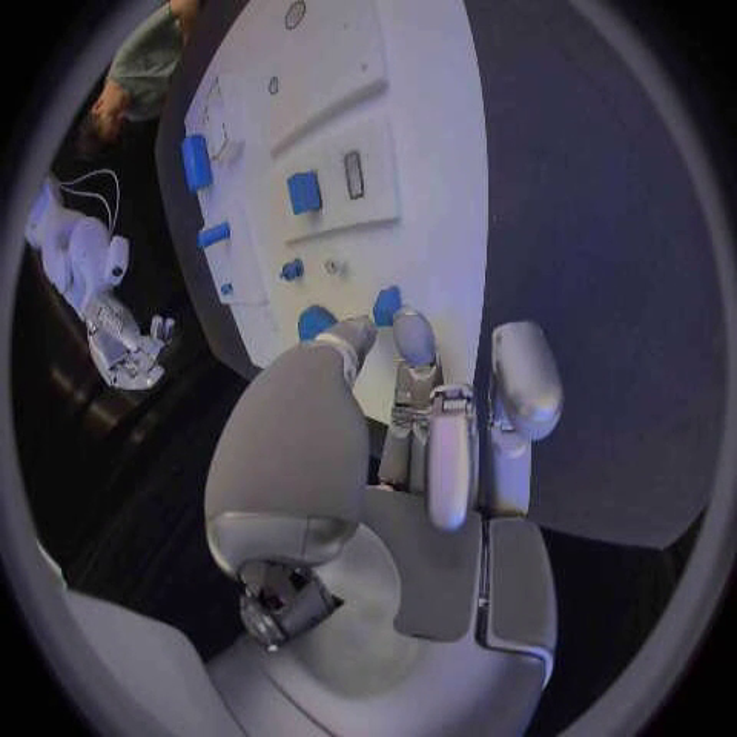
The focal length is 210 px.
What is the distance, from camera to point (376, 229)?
0.12m

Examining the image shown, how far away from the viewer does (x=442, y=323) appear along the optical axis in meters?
0.13

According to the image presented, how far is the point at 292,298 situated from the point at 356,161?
132mm

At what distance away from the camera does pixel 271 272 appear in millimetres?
198

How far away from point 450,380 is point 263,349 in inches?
11.28

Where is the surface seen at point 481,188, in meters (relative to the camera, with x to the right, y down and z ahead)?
(0.057, -0.075, 0.083)

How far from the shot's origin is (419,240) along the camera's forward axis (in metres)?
0.11

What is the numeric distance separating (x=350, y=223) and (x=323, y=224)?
25 millimetres

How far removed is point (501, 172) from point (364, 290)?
0.11 m

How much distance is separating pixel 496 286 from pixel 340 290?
11.7 cm

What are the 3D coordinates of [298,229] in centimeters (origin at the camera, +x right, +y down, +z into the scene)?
(-6.0, -9.1, 14.9)

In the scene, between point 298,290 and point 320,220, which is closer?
point 320,220

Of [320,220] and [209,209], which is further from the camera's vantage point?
[209,209]

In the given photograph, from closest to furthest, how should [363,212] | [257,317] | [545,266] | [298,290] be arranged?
[545,266] < [363,212] < [298,290] < [257,317]

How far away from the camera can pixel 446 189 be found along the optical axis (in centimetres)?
9.2

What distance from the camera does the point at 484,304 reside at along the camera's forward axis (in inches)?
4.41

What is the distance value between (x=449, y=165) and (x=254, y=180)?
179 mm

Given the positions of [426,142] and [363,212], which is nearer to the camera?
[426,142]

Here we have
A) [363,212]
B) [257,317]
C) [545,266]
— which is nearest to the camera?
[545,266]

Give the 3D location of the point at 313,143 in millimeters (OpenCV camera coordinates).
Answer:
(-41, -127, 110)

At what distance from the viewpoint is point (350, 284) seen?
15.6 centimetres

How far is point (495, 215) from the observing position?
0.09 m

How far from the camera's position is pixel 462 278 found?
112 mm
